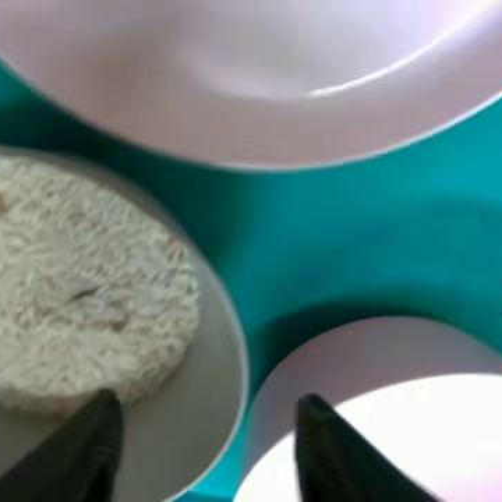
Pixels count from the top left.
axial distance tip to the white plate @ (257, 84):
6.1 centimetres
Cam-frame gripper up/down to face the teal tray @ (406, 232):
up
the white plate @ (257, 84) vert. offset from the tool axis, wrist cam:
up by 5.9 centimetres
